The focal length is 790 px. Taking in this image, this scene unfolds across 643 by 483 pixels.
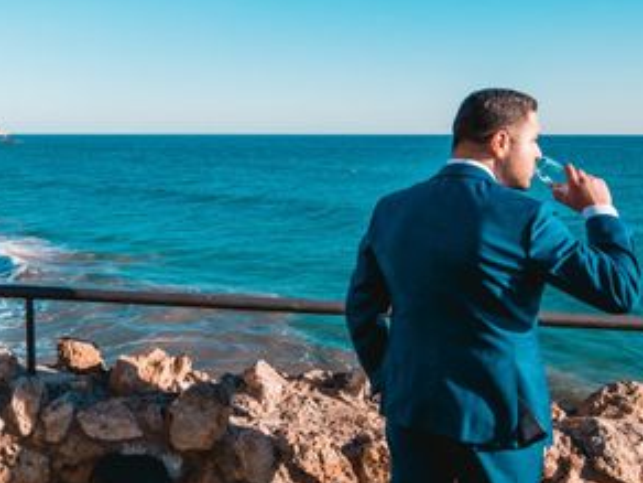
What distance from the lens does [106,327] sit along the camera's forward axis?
15.9m

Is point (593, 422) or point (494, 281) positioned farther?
point (593, 422)

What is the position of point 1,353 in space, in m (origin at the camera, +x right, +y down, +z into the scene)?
(-1.76, 0.62, 4.15)

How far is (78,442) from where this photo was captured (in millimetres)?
3643

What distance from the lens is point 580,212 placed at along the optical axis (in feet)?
9.01

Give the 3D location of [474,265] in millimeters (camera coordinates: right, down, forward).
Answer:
(486, 84, 2623)

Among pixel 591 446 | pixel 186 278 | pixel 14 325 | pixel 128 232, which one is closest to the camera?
pixel 591 446

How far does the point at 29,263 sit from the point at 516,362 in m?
25.1

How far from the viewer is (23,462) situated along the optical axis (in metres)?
3.63

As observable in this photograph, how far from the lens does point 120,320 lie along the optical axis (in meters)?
16.5

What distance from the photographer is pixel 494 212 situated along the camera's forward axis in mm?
2619

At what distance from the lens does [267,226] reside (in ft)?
131

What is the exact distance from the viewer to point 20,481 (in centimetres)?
362

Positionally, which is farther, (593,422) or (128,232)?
(128,232)

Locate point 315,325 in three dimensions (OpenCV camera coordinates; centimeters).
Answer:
(-16, 194, 1802)

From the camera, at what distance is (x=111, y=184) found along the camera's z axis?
64.1 metres

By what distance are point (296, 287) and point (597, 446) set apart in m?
22.0

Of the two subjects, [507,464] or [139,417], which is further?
[139,417]

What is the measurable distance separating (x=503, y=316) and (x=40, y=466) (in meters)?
2.31

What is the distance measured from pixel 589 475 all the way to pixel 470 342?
1138 mm

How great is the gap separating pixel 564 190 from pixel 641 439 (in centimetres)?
137

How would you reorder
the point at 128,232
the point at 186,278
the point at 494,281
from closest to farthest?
the point at 494,281
the point at 186,278
the point at 128,232

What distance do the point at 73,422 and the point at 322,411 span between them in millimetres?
1198
